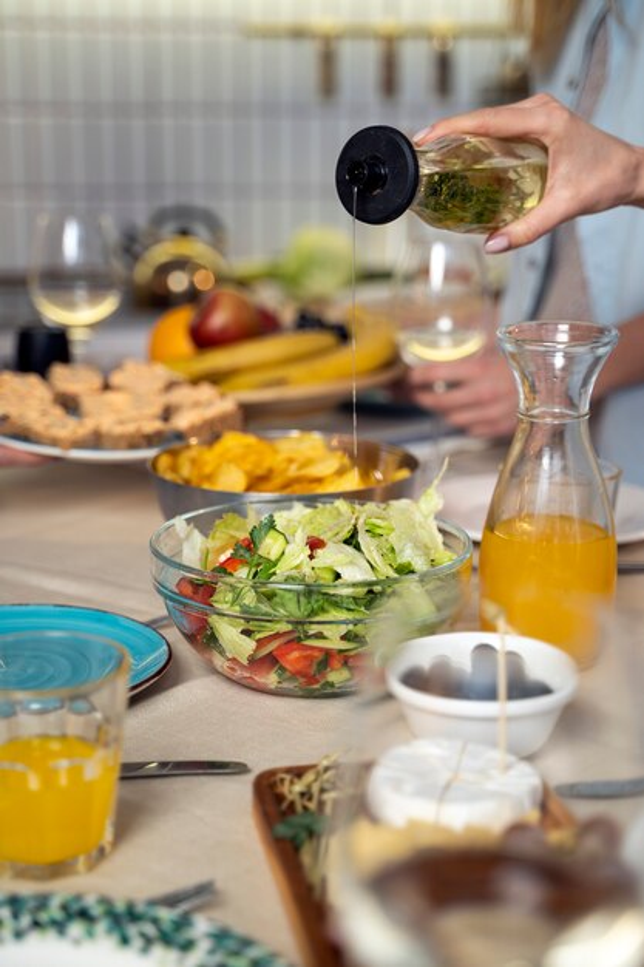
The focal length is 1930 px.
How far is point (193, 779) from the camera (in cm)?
121.3
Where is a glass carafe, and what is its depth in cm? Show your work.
Pixel: (550, 495)
Opposite edges: (547, 640), (556, 322)
Span in the image = √((556 − 547)² + (640 − 322)²) = 318 px
Physical span ≈ 22.0 cm
Distance from the camera = focal length × physical span ÷ span in the image = 1930 × 22.0 ÷ 318 = 133.5 cm
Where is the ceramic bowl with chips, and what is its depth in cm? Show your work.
Pixel: (278, 479)
Opposite edges: (155, 479), (417, 464)
Span in the image = √((417 − 155)² + (479 − 464)²) = 262 px
Physical span ≈ 22.3 cm
Distance from the camera = focal length × physical span ÷ span in the image = 1930 × 22.3 ÷ 262 = 164.3 cm
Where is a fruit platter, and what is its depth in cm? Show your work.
Pixel: (275, 348)
Opposite edges: (152, 339), (399, 360)
Span in the image = √((399 − 152)² + (360 − 339)²) = 248 px
Physical span ≈ 28.7 cm
Distance from the camera = focal length × physical span ÷ span in the image = 1930 × 28.7 ÷ 248 = 223.4 cm
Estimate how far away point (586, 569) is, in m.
1.33
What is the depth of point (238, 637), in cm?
129.6
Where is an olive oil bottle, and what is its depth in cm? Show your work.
Pixel: (440, 179)
Opposite edges: (335, 175), (544, 184)
Span in the image = √((544 − 335)² + (184 − 175)²) = 209 px
Physical span ≈ 15.4 cm
Distance from the camera = focal length × physical span ÷ span in the image = 1930 × 15.4 ÷ 209 = 142.2 cm
